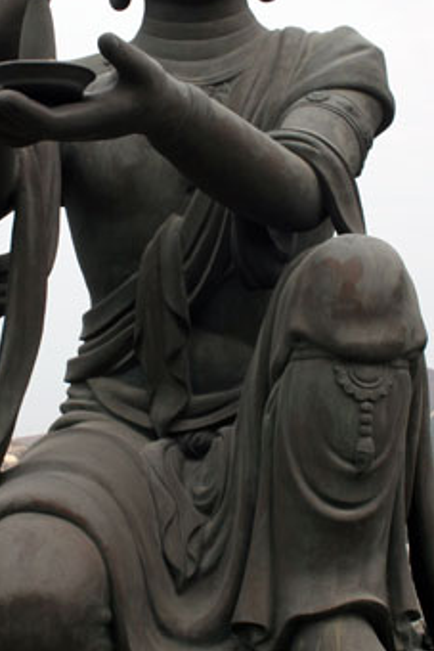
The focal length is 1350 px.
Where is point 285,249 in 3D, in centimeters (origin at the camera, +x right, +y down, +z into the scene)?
(18, -20, 358)

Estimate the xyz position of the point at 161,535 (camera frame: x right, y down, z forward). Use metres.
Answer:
(-0.14, 0.52, 3.38)

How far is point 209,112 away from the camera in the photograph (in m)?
3.16

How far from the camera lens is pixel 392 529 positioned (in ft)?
10.8

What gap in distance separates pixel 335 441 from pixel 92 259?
120 cm

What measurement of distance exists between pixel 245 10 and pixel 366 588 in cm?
189

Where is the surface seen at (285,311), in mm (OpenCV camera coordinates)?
(161, -34, 3185)

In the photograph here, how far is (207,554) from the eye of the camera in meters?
3.37

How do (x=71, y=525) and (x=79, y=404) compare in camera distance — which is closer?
(x=71, y=525)

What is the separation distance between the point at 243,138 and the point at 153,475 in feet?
2.94

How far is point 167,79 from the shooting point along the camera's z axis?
3.08 m

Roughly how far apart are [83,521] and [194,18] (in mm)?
1706

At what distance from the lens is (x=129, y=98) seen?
10.0ft

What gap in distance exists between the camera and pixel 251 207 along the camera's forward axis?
336cm

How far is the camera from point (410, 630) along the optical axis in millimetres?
3327

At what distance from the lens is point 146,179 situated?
3.87 meters

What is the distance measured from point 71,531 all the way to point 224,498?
468mm

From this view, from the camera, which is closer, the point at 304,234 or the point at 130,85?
the point at 130,85

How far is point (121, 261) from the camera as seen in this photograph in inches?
154

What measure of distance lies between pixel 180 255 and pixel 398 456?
0.89 metres

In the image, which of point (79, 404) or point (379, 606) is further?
point (79, 404)
